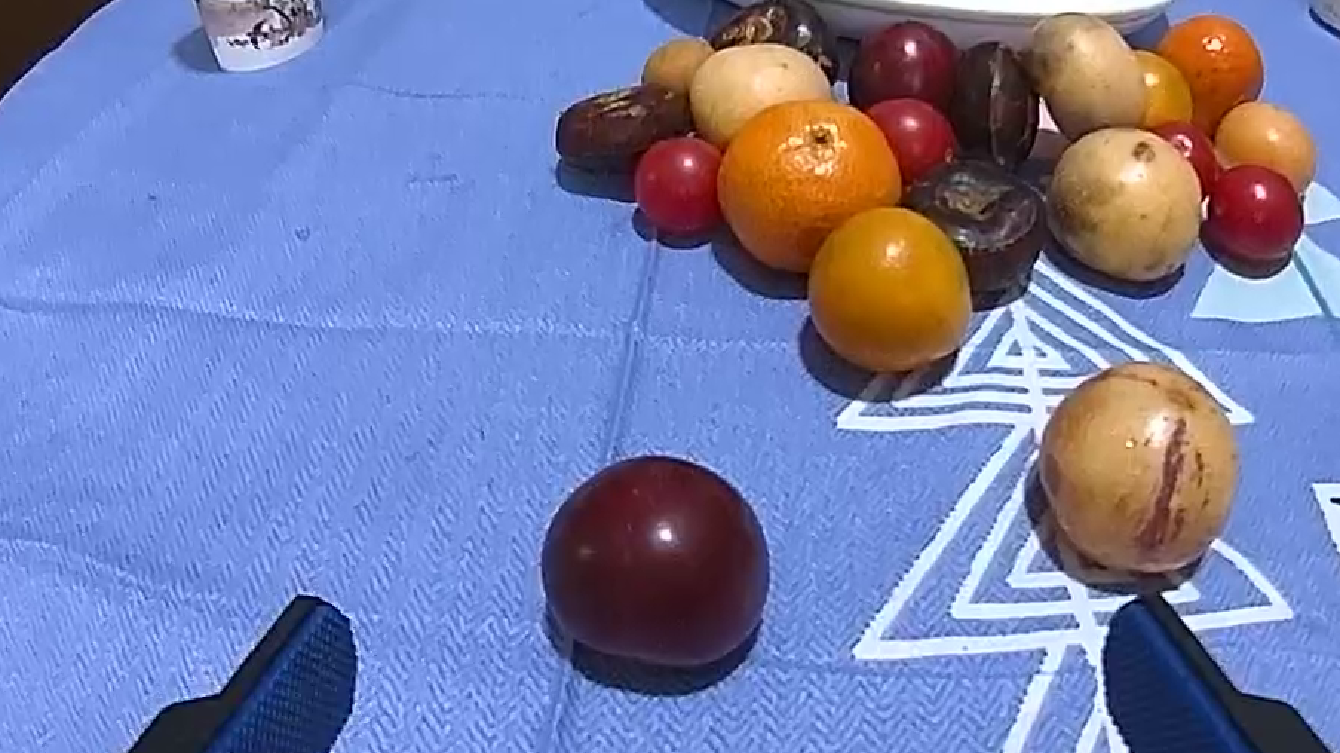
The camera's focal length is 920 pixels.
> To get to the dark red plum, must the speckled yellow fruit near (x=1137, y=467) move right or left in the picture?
Left
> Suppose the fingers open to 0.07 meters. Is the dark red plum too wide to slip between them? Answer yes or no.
No
